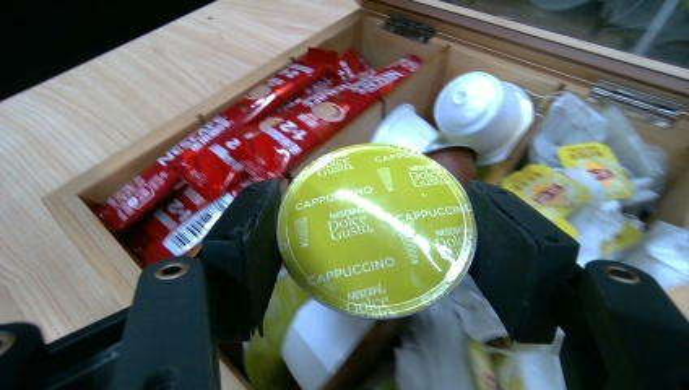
At a constant speed, which of the white capsule at pixel <480, 104> or the yellow-green cappuccino capsule at pixel <376, 226> would the camera reach sooner if heading straight for it?
the yellow-green cappuccino capsule

If someone pokes the left side of the yellow-green cappuccino capsule at pixel <376, 226> from the camera's perspective, does it slide closer or farther with respect to the white capsule at pixel <480, 104>?
closer

In image pixels, stepping by dx = x of the white capsule at pixel <480, 104> minus x of the yellow-green cappuccino capsule at pixel <376, 226> moves you which way, right or left?
right

